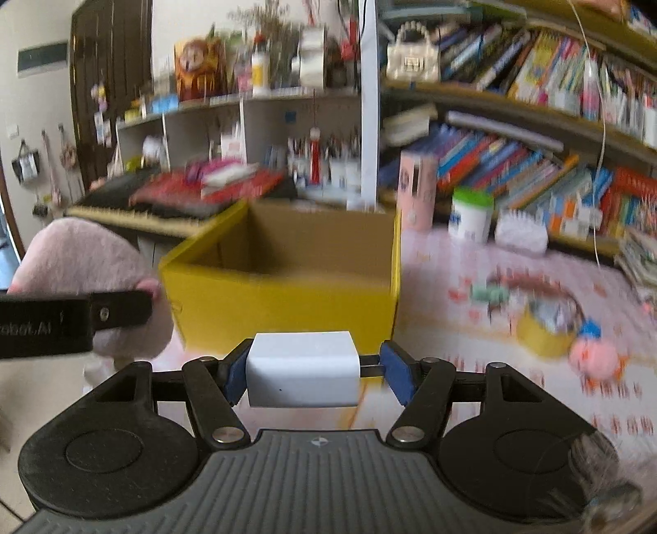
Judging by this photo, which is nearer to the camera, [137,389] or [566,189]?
[137,389]

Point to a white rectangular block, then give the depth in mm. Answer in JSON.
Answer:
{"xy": [304, 374], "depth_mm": 109}

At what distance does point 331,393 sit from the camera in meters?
0.11

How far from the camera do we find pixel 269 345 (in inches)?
4.72

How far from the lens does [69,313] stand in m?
0.09

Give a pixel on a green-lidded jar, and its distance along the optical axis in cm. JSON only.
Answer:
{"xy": [470, 216], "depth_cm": 55.1}

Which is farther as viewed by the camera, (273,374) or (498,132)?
(498,132)

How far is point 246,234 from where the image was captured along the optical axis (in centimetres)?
46.5

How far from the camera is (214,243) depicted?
1.261ft

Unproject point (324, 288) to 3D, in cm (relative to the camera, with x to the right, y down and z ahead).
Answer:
(0.6, 1.3, 24.8)

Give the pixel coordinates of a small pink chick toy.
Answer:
[597, 360]

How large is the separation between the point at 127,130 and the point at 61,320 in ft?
4.84

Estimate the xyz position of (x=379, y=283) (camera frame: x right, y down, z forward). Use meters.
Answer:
(0.097, 0.017, 0.466)

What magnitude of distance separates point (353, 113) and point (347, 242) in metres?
0.67

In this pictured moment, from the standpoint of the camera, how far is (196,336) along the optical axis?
329mm

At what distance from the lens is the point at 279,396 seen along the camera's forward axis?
111mm

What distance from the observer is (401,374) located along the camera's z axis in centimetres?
10.0

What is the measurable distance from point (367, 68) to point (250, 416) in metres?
0.69

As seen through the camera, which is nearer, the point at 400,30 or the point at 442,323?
the point at 442,323

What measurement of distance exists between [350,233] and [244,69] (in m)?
0.72

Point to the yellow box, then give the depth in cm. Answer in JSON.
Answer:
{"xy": [283, 299], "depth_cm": 26.5}

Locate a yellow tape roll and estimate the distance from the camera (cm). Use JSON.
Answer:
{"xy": [542, 332], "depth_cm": 30.2}

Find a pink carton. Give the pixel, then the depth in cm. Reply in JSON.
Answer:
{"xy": [418, 189], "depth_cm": 58.5}
